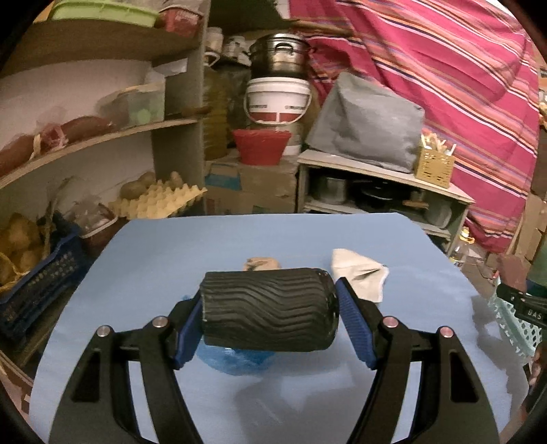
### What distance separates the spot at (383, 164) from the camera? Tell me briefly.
Maybe 73.5 centimeters.

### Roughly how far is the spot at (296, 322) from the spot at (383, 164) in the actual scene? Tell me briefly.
Roughly 82.1 centimeters in a straight line.

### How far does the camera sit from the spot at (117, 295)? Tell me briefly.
I'd estimate 24.1 centimeters.

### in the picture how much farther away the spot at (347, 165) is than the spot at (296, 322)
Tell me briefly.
60.3 centimeters, approximately.

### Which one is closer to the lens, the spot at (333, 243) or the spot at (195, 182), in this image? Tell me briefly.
The spot at (333, 243) is nearer.

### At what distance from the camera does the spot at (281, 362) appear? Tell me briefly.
Maybe 18.9 centimeters.

